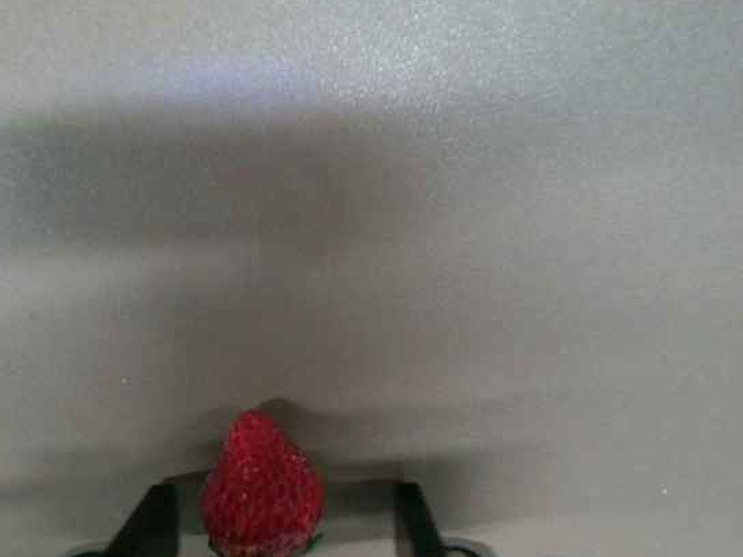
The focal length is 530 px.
What's the grasp width for the small red strawberry at (x=264, y=490)? A rough figure will do. Tell me briefly. Answer: It's about 32 mm across.
what depth is the small red strawberry at (x=264, y=490) at
A rough figure will do. Tell me briefly. Answer: It's 129 mm away.
